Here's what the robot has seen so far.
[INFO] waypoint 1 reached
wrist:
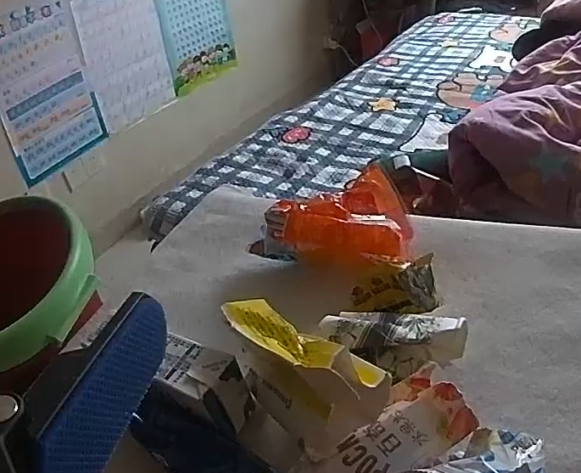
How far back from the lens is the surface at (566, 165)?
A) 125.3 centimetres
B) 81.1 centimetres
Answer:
B
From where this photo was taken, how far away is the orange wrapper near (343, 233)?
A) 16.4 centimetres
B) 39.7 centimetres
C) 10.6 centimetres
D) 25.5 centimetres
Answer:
B
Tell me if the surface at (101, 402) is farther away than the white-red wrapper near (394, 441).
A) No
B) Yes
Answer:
A
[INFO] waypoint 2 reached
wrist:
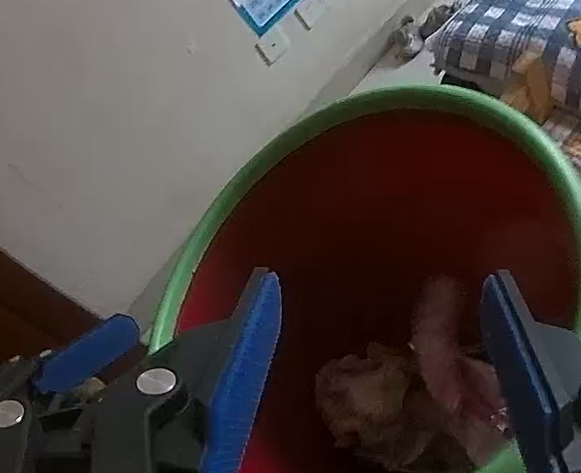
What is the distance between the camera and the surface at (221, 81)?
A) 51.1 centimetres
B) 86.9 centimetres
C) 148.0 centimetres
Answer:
C
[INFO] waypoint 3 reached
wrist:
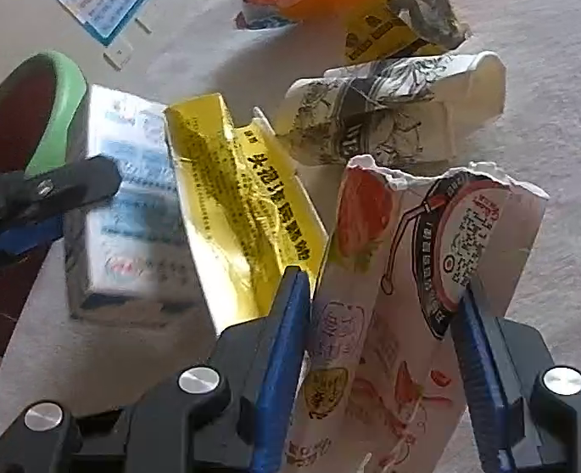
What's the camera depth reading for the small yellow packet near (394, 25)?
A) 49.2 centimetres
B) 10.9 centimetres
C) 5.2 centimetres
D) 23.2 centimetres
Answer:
D
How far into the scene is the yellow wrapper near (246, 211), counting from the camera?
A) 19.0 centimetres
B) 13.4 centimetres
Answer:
A
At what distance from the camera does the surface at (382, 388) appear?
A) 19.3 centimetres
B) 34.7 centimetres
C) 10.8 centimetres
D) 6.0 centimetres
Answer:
C
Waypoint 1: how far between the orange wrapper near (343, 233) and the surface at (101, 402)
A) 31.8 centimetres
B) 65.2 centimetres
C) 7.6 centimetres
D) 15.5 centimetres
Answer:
A
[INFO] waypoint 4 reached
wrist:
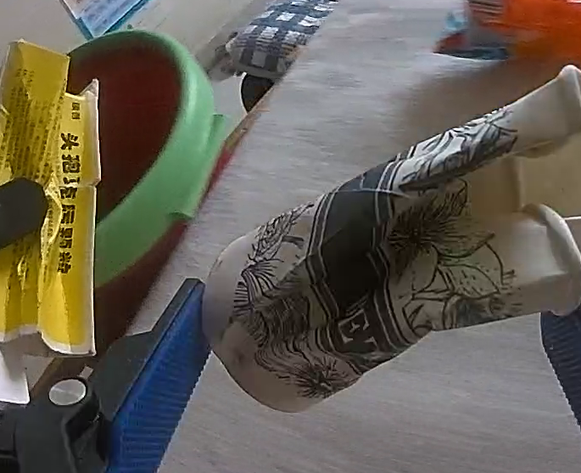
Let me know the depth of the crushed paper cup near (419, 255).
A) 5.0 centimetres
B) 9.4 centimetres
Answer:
B
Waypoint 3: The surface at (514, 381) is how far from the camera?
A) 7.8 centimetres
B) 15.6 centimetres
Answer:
A
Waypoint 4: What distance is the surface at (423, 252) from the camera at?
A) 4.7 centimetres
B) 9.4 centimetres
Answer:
B
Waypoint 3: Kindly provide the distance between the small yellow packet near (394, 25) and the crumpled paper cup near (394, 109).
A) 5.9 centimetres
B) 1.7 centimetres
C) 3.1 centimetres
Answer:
A
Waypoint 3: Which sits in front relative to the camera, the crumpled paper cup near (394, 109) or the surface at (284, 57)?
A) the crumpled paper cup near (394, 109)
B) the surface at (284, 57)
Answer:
A
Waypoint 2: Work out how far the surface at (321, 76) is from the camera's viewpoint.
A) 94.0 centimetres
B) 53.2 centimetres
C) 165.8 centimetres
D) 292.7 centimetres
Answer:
C
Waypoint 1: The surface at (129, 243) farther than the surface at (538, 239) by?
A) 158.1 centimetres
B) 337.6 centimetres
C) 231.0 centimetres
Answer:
A
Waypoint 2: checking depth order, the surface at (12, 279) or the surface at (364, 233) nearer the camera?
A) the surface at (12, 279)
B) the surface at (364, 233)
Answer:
B
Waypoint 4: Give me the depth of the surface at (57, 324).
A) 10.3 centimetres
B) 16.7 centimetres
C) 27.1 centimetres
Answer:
B
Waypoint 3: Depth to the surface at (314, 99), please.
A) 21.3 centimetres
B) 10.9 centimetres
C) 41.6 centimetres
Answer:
A
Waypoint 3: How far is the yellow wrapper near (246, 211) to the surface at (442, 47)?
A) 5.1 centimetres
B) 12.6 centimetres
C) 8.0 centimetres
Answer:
B
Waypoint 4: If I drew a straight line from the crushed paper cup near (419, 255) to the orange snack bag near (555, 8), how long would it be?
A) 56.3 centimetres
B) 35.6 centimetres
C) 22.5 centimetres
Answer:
C
